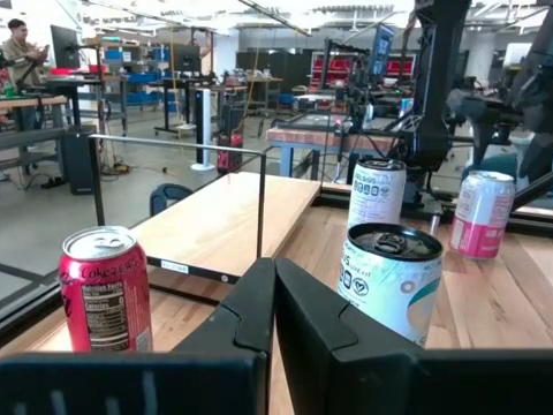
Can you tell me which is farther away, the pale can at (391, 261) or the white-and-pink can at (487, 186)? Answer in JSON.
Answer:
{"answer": "white-and-pink can"}
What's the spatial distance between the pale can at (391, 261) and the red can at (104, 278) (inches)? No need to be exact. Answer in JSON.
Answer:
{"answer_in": 7}
